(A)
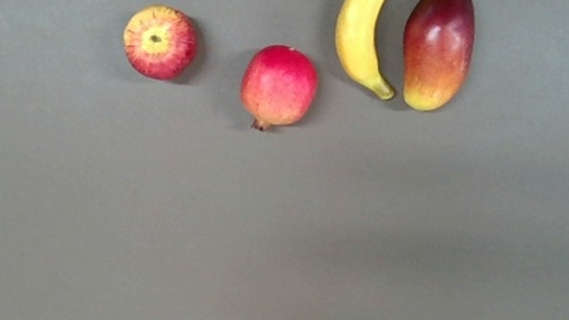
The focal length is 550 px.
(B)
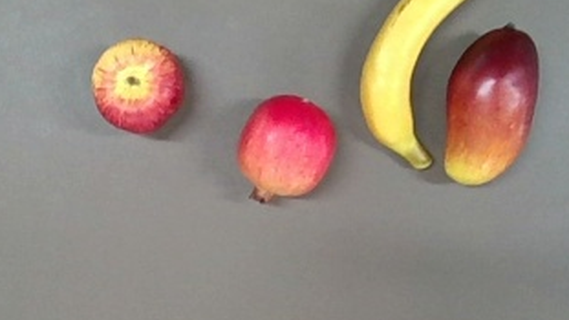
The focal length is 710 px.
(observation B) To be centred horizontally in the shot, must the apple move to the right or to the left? Right
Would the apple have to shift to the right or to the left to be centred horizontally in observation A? Right
